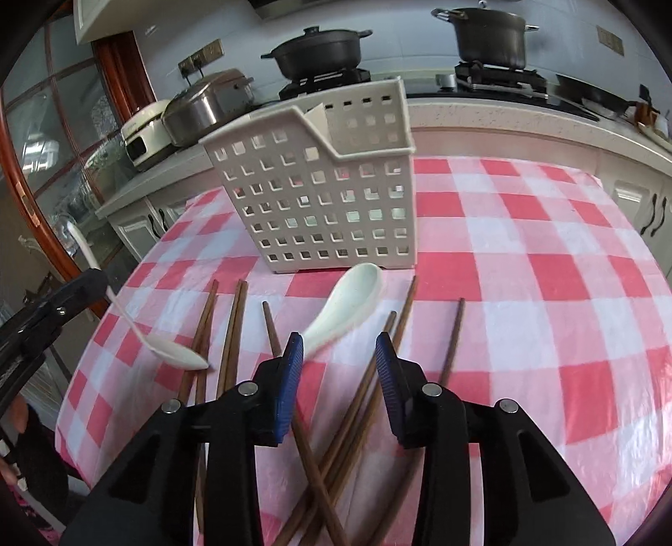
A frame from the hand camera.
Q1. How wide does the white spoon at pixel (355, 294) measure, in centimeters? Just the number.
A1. 3.1

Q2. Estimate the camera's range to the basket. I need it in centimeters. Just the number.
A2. 16.6

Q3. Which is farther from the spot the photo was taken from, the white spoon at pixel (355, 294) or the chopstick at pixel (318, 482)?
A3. white spoon

